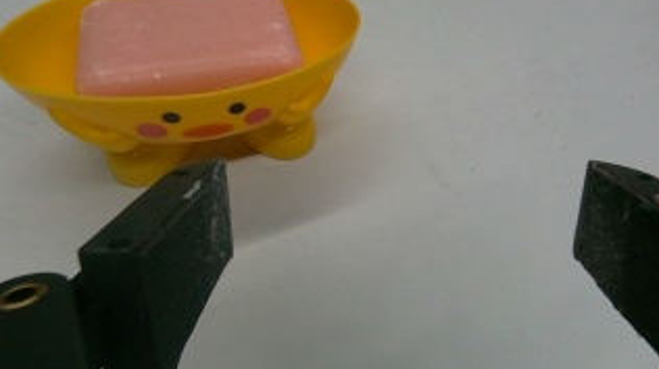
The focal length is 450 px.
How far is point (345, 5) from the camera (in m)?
0.184
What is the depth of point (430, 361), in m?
0.155
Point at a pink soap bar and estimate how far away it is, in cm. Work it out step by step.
Location: (184, 42)
Endpoints: (81, 51), (293, 33)
Size in the image = √((293 - 81)² + (51 - 33)²) = 213 px
Actual size ≈ 7.2 cm
Distance from the camera = focal length · actual size / size in the image = 450 · 7.2 / 213 = 15.2 cm
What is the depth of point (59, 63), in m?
0.169
